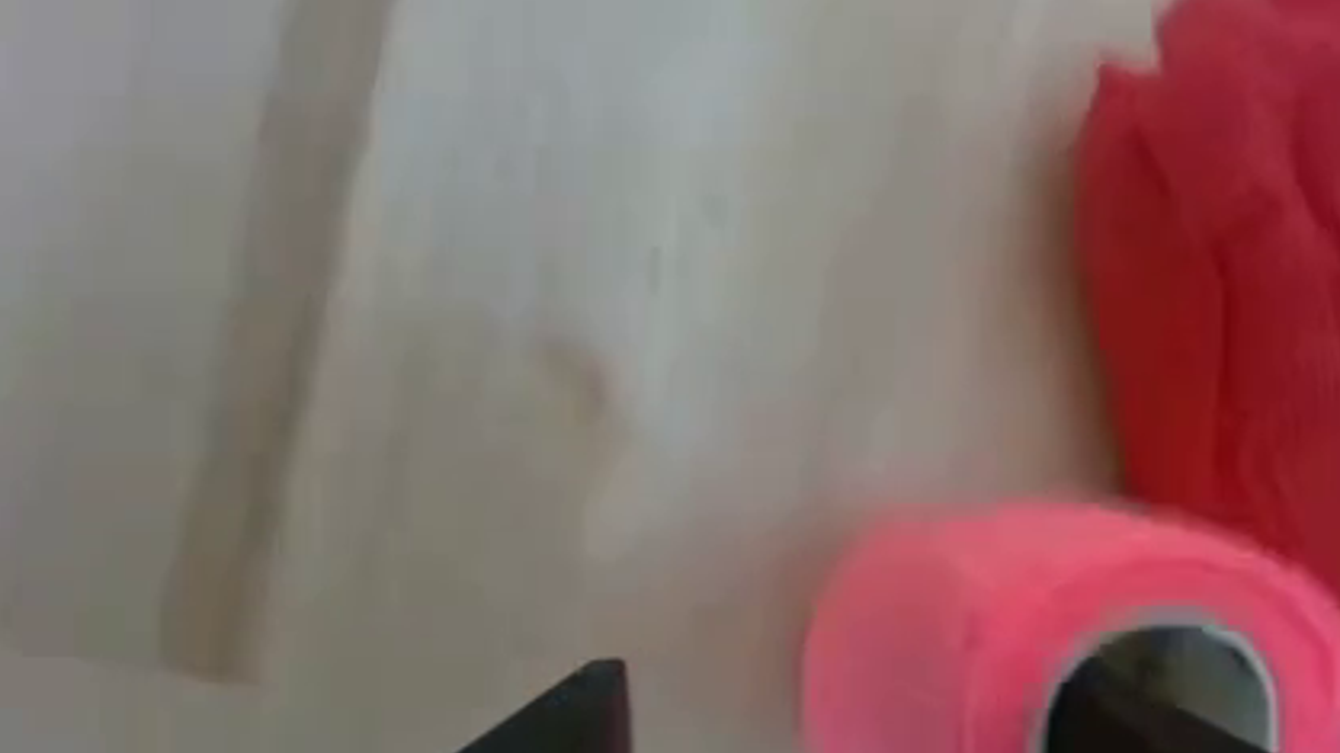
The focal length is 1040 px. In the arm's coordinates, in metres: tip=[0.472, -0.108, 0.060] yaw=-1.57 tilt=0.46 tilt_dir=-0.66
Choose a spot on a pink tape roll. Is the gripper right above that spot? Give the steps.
Pink tape roll: at (979, 597)
Spot straight below the gripper: (743, 666)
Error right in the picture ~ 0.015 m
Error up in the picture ~ 0.012 m
Picture right, in the arm's axes = (cos(yaw), sin(yaw)) = (cos(-1.57), sin(-1.57)) = (0.001, -1.000)
Picture up, in the arm's axes = (-sin(yaw), cos(yaw)) = (1.000, 0.001)
Move = error right * picture right + error up * picture up = 0.015 * (0.001, -1.000) + 0.012 * (1.000, 0.001) = (0.012, -0.015) m
New position = tip + move = (0.472, -0.108) + (0.012, -0.015) = (0.484, -0.123) m
Length of the move = sqrt(0.012**2 + (-0.015)**2) = 0.019 m
Lined up (within 0.02 m)? 0.019 < 0.02, so yes
